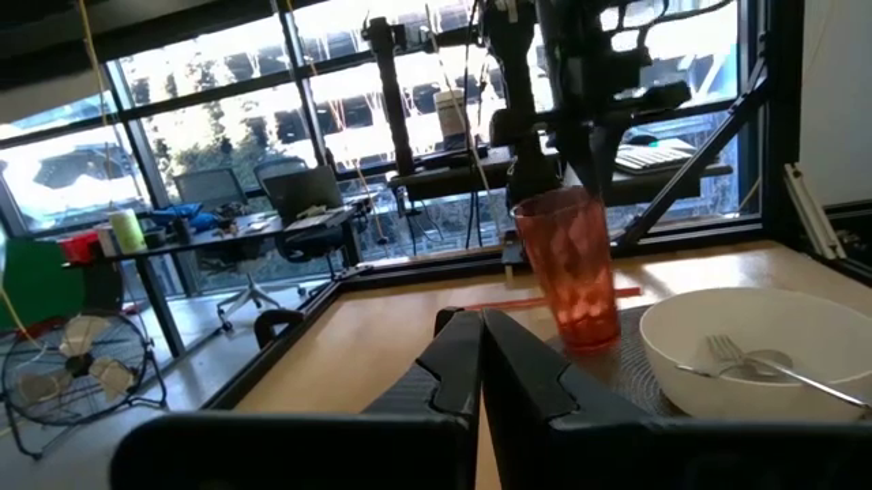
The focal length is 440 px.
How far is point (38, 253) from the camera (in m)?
2.870
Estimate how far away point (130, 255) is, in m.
2.289
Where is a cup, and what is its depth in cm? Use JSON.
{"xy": [559, 217], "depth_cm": 41.7}
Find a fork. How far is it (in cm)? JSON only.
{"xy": [725, 349], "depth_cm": 41.0}
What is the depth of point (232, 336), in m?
3.117
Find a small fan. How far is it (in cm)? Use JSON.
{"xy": [71, 380], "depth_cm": 230.2}
